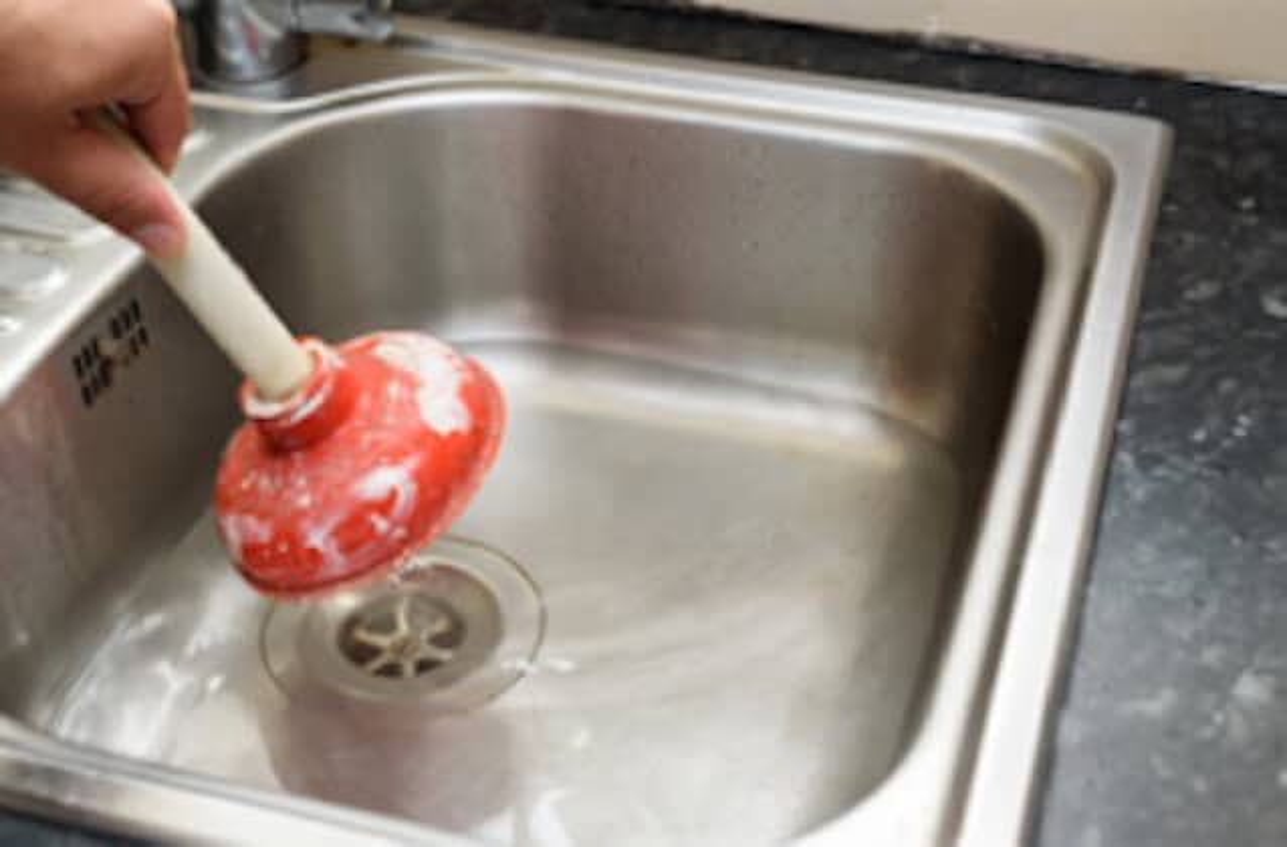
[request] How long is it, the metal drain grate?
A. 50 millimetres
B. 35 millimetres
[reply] A
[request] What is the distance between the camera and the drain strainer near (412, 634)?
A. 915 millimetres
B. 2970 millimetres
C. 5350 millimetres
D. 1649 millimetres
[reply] A
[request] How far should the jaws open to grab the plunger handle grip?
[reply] 21 millimetres
